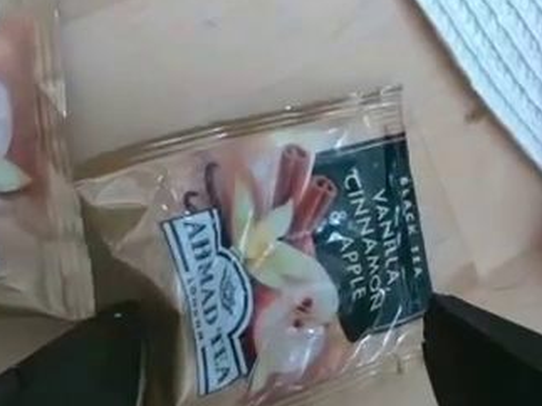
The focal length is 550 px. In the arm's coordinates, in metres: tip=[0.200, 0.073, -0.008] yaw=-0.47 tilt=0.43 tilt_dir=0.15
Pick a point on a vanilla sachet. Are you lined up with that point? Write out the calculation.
Vanilla sachet: at (292, 272)
Going straight down, the gripper lands at: (276, 313)
Error right in the picture ~ -0.001 m
Error up in the picture ~ 0.010 m
Picture right, in the arm's axes = (cos(yaw), sin(yaw)) = (cos(-0.47), sin(-0.47)) = (0.892, -0.453)
Picture up, in the arm's axes = (-sin(yaw), cos(yaw)) = (0.453, 0.892)
Move = error right * picture right + error up * picture up = -0.001 * (0.892, -0.453) + 0.010 * (0.453, 0.892) = (0.004, 0.009) m
Target = tip + move = (0.200, 0.073) + (0.004, 0.009) = (0.204, 0.082) m
Length of the move = sqrt(0.004**2 + 0.009**2) = 0.010 m
Lined up (within 0.02 m)? 0.010 < 0.02, so yes
